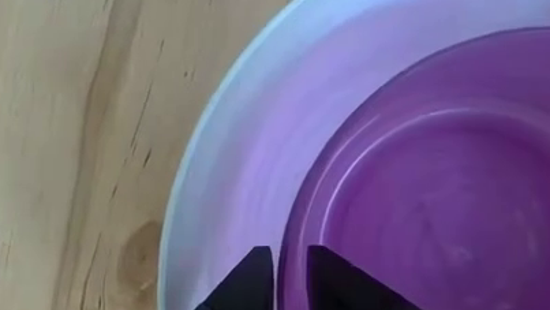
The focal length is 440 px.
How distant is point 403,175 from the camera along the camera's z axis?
5.31 inches

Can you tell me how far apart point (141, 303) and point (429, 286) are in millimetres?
95

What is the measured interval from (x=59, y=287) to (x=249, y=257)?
91 mm

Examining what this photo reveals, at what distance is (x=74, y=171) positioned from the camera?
149 millimetres

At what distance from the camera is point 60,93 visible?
149mm

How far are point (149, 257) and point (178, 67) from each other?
0.214 feet

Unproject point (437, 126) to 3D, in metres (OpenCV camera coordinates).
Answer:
(0.047, -0.008, 0.134)

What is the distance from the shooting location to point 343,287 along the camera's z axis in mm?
80

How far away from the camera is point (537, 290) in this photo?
0.135m

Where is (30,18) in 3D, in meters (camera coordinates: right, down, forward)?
(-0.084, -0.047, 0.150)

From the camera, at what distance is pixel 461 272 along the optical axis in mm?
135

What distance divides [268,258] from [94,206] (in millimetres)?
81

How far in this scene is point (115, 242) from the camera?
148 mm

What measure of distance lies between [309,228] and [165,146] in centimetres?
5.6

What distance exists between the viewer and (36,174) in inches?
5.85

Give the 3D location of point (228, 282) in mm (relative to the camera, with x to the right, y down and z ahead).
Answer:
(-9, 24, 81)

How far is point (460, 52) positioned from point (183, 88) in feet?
0.278

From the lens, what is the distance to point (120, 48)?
0.150 m
